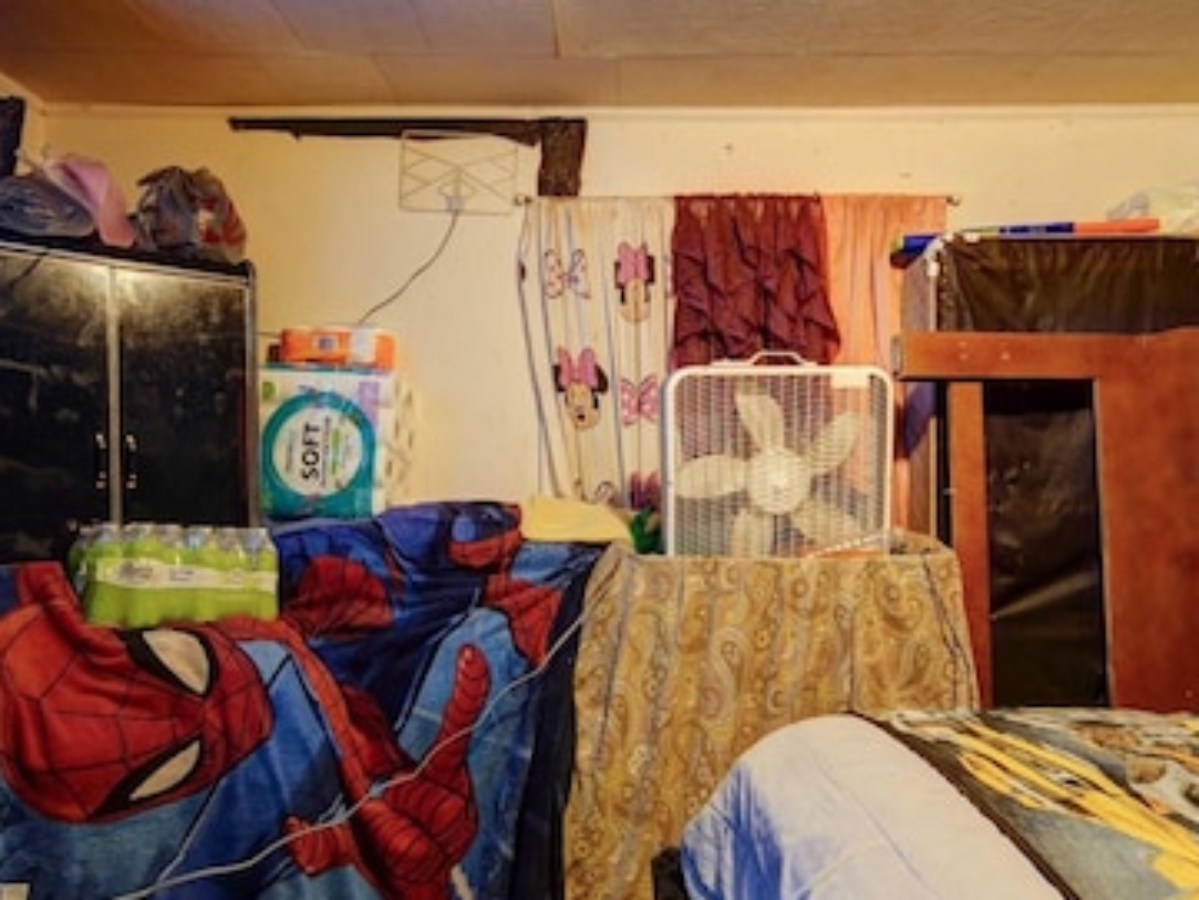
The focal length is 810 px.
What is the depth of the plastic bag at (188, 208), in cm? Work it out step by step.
Edge pixels: (129, 218), (242, 218)
True size ≈ 31.8 cm
Size in pixels = 242 − 129 = 113 px
Depth = focal length × true size ÷ size in pixels = 810 × 31.8 ÷ 113 = 227.9 cm
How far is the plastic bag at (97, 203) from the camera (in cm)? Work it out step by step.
Edge pixels: (57, 156), (134, 247)
True size ≈ 31.4 cm
Size in pixels = √((134 − 57)² + (247 − 156)²) = 119 px
Depth = focal length × true size ÷ size in pixels = 810 × 31.4 ÷ 119 = 213.7 cm
